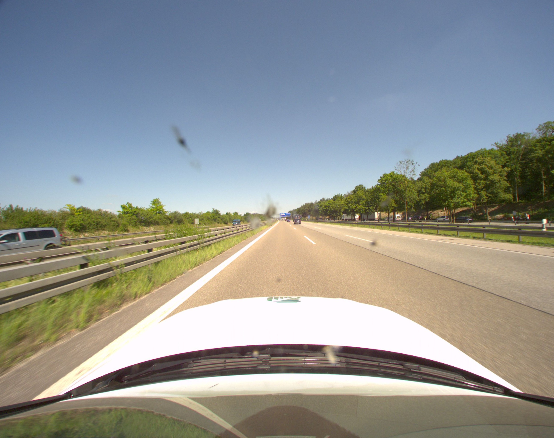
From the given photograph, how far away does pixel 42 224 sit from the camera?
89.8 ft

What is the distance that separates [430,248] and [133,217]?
51302 mm

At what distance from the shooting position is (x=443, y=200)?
101 ft

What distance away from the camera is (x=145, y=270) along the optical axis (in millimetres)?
4997

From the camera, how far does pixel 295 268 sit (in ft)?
20.5

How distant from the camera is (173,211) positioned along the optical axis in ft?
204

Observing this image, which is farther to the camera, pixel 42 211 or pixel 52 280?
pixel 42 211

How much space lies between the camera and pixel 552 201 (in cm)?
4801

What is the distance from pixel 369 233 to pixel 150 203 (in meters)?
57.1

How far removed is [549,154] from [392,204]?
32.9 m

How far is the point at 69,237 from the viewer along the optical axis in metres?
15.5

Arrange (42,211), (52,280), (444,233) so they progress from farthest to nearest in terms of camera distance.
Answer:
(42,211) → (444,233) → (52,280)

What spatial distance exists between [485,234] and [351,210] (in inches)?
2106

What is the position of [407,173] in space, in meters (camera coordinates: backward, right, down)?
(-42.16, 25.70, -8.82)

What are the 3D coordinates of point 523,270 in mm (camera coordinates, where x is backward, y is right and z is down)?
(-5520, 6467, 1390)

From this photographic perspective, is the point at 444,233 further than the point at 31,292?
Yes

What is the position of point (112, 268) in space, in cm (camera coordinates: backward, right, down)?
(-440, -357, 106)

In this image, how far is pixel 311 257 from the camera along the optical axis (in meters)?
8.05

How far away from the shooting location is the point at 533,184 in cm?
5937

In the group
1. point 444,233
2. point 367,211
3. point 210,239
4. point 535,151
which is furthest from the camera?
point 367,211

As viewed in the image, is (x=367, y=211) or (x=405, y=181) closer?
(x=405, y=181)

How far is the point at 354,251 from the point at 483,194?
55.3 metres

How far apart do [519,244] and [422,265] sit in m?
8.68
